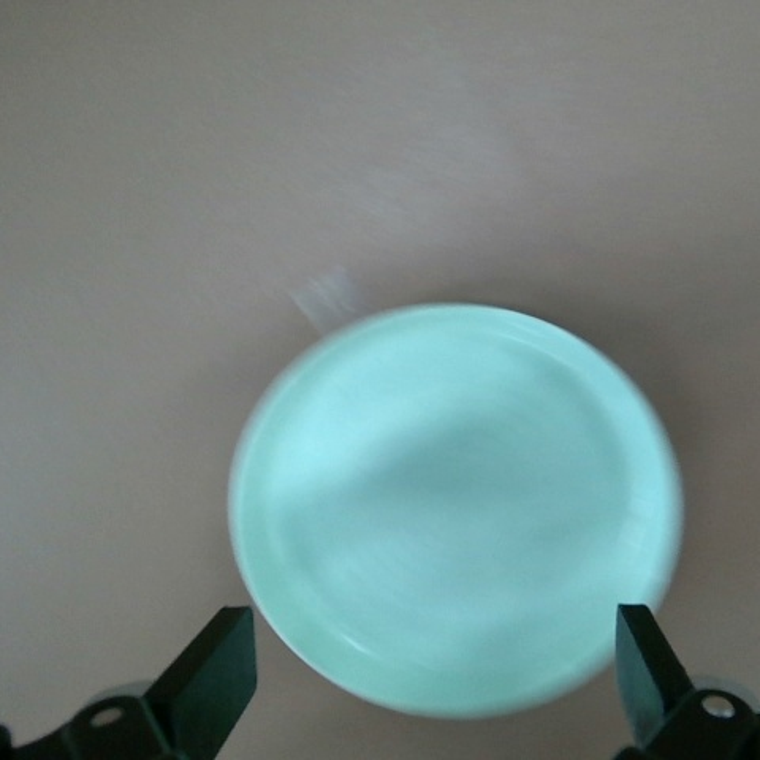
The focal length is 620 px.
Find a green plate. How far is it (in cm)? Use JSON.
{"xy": [455, 510], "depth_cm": 27.3}
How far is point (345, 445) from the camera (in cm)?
26.1
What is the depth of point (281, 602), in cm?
27.0
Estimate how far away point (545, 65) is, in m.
0.236
